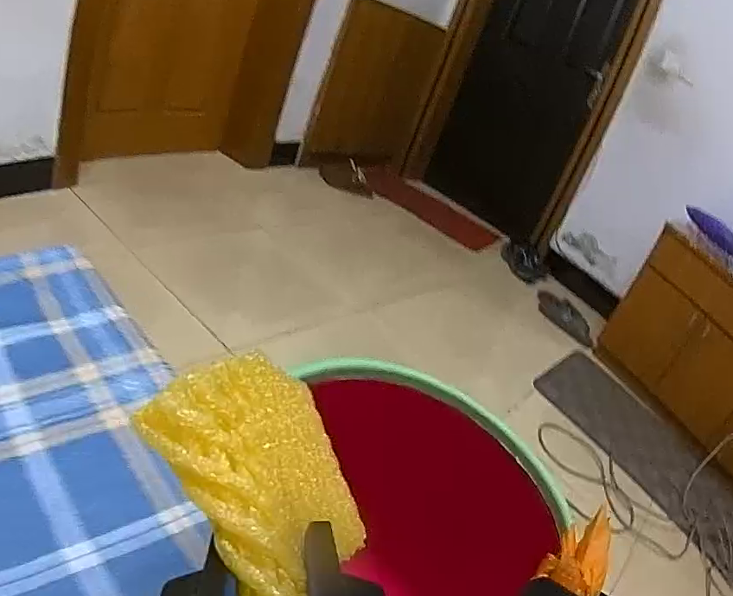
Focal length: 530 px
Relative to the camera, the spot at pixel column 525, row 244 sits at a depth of 251.3 cm.
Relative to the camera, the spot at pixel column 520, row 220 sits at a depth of 264.3 cm.
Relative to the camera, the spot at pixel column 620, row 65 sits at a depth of 206.4 cm.
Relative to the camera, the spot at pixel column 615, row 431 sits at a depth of 150.9 cm.
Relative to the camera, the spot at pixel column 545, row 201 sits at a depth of 252.7 cm.
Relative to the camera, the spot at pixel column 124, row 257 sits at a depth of 136.3 cm.
